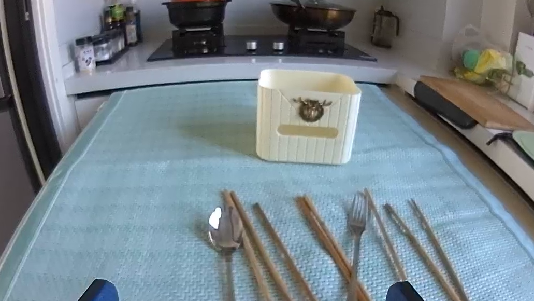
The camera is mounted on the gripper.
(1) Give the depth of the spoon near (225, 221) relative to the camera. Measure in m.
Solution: 0.372 m
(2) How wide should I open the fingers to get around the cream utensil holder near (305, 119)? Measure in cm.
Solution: 15.3 cm
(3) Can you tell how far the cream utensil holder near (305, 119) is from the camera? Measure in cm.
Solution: 46.5 cm
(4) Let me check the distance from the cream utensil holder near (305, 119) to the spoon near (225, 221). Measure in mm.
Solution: 204 mm
